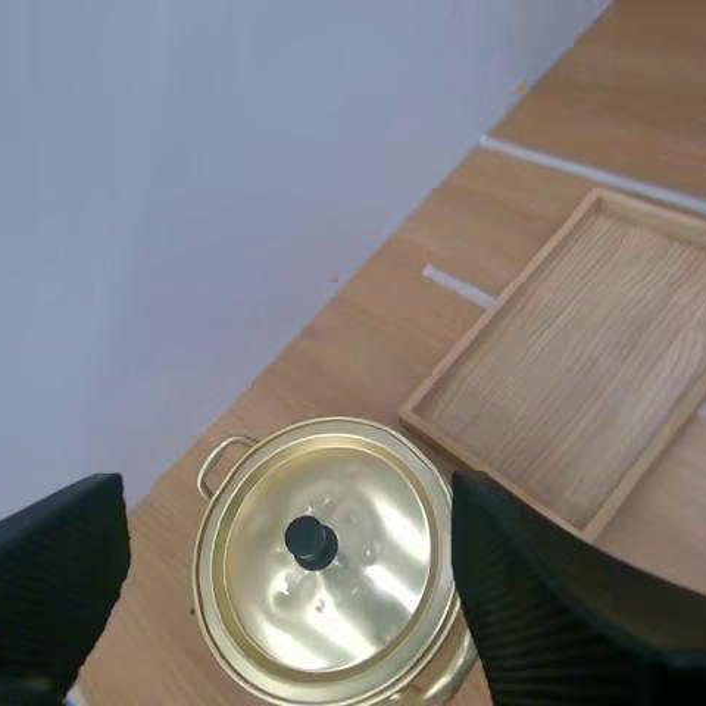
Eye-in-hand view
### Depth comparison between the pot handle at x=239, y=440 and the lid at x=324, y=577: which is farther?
The pot handle is the more distant one.

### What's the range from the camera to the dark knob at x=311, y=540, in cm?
Maybe 32.4 cm.

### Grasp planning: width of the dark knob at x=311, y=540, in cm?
Maybe 3.2 cm.

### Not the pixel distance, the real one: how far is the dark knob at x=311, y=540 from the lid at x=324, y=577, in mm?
I get 28 mm.

